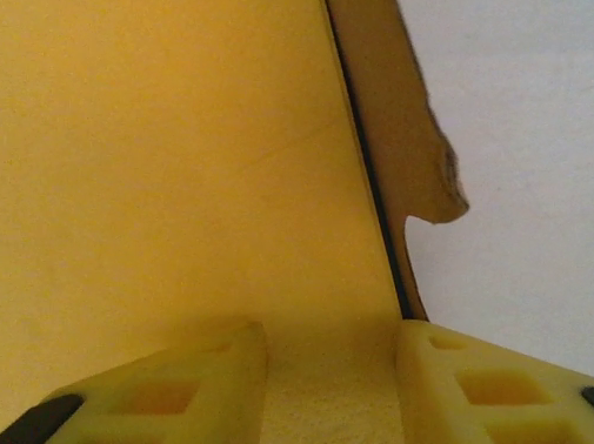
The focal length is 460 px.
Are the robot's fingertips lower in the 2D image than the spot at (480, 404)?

no

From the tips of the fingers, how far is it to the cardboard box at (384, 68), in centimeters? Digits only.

5.7

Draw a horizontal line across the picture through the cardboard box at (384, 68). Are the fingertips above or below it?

below

